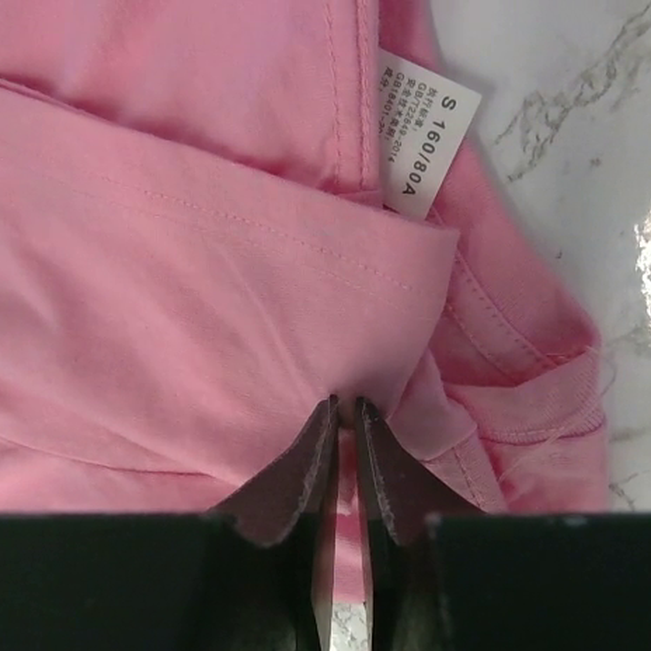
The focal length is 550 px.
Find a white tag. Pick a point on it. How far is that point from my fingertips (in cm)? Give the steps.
Where the fingertips would meet: pixel (346, 415), depth ~ 14.9 cm
White tag: pixel (427, 108), depth ~ 12.4 cm
Ahead = object depth - fingertip depth = 12.4 - 14.9 = -2.5 cm
Right of the fingertips ~ 1.9 cm
Down from the fingertips ~ -7.3 cm
Straight-line distance = sqrt(ahead**2 + right**2 + down**2) = sqrt((-2.5)**2 + 1.9**2 + (-7.3)**2) = 7.9 cm
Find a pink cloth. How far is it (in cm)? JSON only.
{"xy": [167, 265], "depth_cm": 14.9}
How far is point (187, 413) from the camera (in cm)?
16.2
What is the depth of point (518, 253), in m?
0.13
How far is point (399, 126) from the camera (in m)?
0.13
